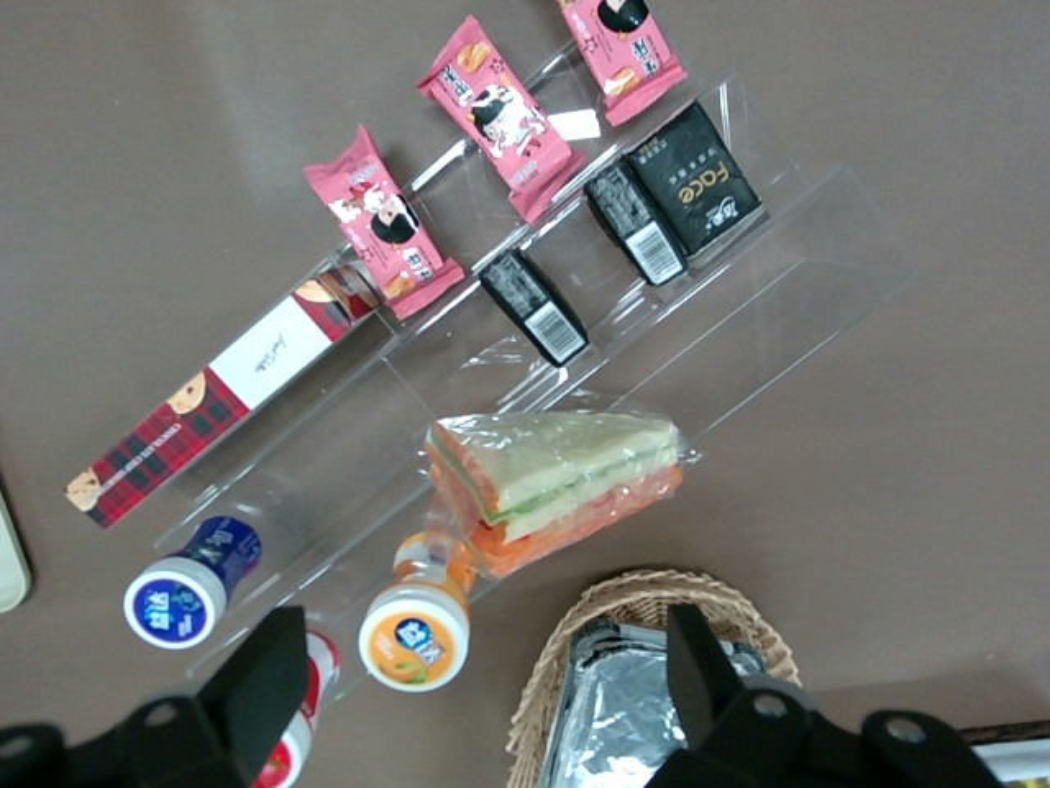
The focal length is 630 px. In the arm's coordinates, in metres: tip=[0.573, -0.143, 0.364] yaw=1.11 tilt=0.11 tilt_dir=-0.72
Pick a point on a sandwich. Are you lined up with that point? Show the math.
Sandwich: at (556, 467)
Where the gripper would land: (534, 355)
Error right in the image ≈ 0.017 m
Error up in the image ≈ -0.015 m
Image right, in the arm's axes = (cos(yaw), sin(yaw)) = (cos(1.11), sin(1.11)) = (0.445, 0.896)
Image up, in the arm's axes = (-sin(yaw), cos(yaw)) = (-0.896, 0.445)
Move = error right × image right + error up × image up = 0.017 × (0.445, 0.896) + (-0.015) × (-0.896, 0.445) = (0.021, 0.009) m
New position = tip + move = (0.573, -0.143) + (0.021, 0.009) = (0.594, -0.134) m
Distance to move = √(0.021² + 0.009²) = 0.023 m
Lined up (within 0.02 m)? 0.023 ≥ 0.02, so no
